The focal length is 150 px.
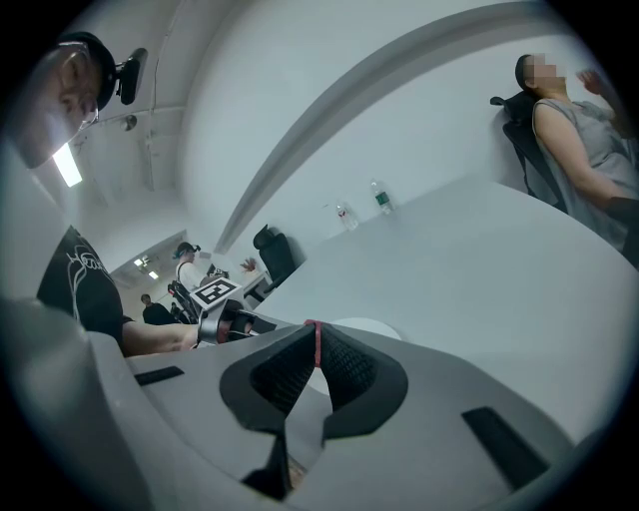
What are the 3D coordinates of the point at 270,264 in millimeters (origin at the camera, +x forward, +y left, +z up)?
(1571, 538, -135)

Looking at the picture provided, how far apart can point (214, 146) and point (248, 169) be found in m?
0.601

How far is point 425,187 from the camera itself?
687 millimetres

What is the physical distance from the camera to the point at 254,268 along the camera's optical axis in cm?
196.2

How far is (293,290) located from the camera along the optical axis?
0.602 m

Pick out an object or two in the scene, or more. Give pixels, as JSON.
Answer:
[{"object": "plate", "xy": [367, 327]}]

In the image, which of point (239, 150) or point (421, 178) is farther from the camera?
point (239, 150)

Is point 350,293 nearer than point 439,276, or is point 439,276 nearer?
point 439,276

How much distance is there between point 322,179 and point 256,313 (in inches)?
38.68

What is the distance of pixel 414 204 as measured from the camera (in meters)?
0.658

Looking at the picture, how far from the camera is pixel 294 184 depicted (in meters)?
1.100

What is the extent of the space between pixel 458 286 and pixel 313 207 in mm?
1051

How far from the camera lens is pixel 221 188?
1346 millimetres

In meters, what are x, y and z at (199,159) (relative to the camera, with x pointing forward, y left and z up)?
(1.327, 1.426, 1.100)

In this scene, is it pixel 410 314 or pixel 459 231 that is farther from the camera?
pixel 459 231

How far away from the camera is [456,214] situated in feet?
1.114

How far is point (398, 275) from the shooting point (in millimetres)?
294

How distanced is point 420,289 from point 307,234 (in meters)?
1.107
